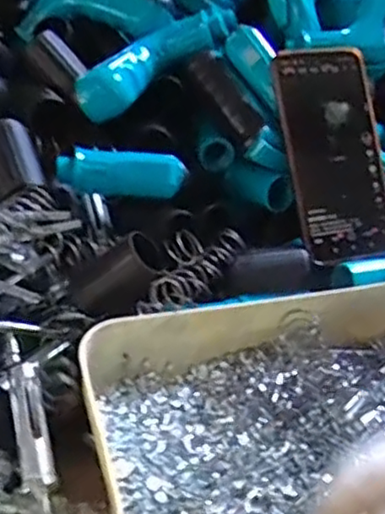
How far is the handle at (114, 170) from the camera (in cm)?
46.5
